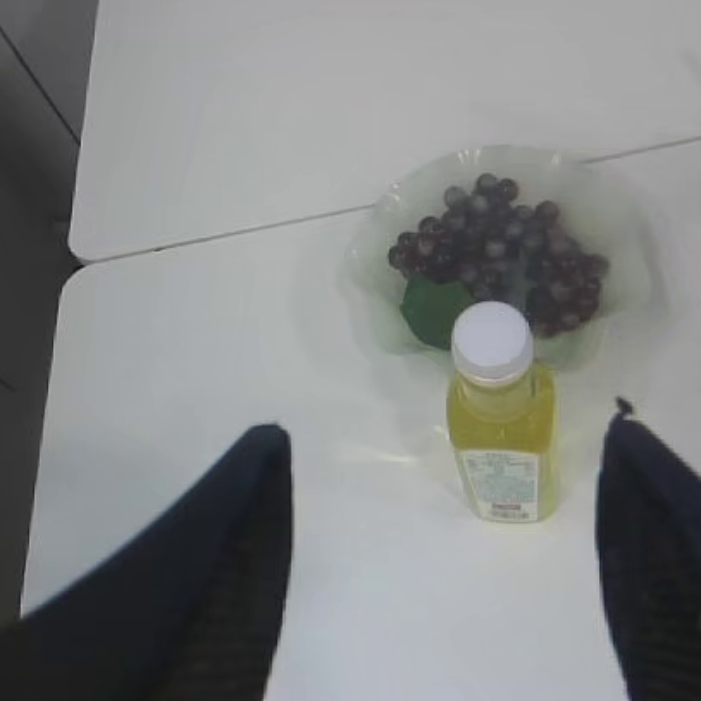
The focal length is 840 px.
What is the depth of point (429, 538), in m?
0.569
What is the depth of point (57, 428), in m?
0.659
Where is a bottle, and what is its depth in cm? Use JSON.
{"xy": [502, 403], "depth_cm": 43.8}
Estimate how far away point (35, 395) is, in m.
1.357
